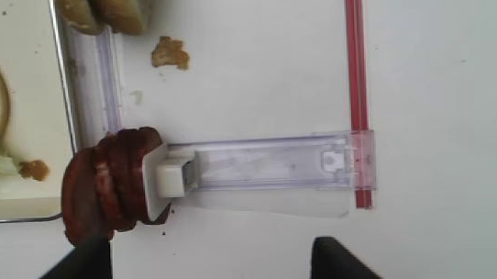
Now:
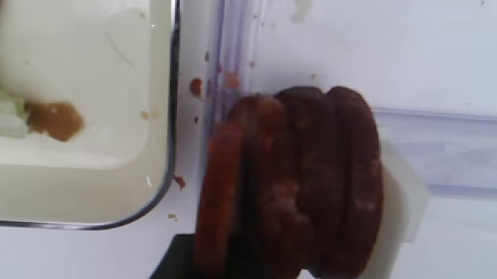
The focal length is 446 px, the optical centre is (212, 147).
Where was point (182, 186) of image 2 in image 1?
hidden
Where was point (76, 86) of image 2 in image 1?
[43, 151]
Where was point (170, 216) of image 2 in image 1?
hidden
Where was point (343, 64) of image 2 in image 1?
[167, 122]
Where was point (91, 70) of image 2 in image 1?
[49, 142]
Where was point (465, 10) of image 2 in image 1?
[216, 87]
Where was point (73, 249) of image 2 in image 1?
[52, 251]
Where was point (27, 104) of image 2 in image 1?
[21, 162]
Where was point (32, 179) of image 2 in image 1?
[25, 203]
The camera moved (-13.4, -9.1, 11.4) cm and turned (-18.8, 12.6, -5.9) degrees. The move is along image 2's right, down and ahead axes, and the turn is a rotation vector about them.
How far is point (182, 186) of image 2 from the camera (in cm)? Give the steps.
In image 1: hidden, so can't triangulate
Depth ≈ 18.2 cm
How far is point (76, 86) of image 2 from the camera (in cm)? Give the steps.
In image 1: (43, 151)
Lens distortion: small
With the camera's turn undone = (43, 151) rotated by (18.8, -12.6, 5.9) degrees = (-89, -37)
Shift in x = -89 - 76 = -165 px
Pixels from centre = -89 - 212 = -301 px
Depth = (focal length × move right - pixels from centre × move ahead) / shift = (446 × (-13.4) - (-301) × 11.4) / (-165) = (-5976.4 - (-3431.4)) / (-165) = -2545 / (-165) = 15.4 cm
